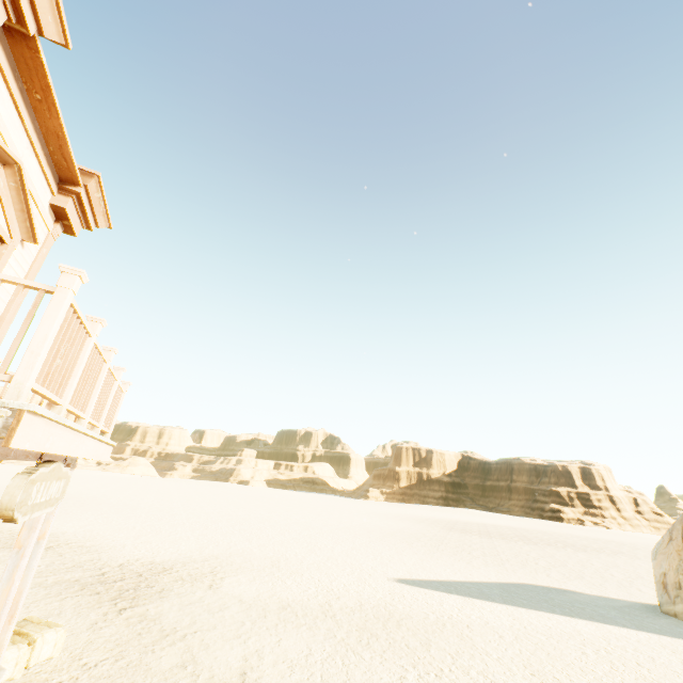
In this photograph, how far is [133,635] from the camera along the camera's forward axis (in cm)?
682

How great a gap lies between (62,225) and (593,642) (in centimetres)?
1578

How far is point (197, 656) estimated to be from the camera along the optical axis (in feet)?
20.6

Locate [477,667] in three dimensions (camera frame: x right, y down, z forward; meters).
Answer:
(2.77, 6.64, 6.96)

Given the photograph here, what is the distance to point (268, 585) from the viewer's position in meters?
10.9

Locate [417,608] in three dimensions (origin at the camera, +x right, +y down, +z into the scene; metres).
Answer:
(2.26, 7.93, 10.12)

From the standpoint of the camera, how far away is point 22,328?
8.01 ft

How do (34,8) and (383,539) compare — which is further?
(383,539)

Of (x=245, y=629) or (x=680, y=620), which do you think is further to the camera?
(x=680, y=620)

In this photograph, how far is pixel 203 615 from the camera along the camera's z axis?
320 inches

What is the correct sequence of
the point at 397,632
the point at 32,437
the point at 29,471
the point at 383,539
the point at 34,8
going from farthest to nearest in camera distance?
1. the point at 383,539
2. the point at 397,632
3. the point at 34,8
4. the point at 29,471
5. the point at 32,437

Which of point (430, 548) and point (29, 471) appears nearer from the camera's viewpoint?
point (29, 471)

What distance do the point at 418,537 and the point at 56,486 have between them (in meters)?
28.2

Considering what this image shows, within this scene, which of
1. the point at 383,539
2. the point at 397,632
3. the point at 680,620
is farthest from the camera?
the point at 383,539

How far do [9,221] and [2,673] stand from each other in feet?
20.3

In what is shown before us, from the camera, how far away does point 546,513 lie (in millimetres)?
72312

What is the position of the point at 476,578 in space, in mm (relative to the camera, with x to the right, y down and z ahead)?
(5819, 10234, 14719)

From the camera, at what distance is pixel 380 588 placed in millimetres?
11812

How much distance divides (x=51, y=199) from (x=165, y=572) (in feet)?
37.0

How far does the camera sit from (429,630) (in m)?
8.62

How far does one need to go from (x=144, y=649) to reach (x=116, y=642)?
2.00ft

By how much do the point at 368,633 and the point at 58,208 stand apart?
11.1m

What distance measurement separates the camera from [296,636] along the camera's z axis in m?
7.50
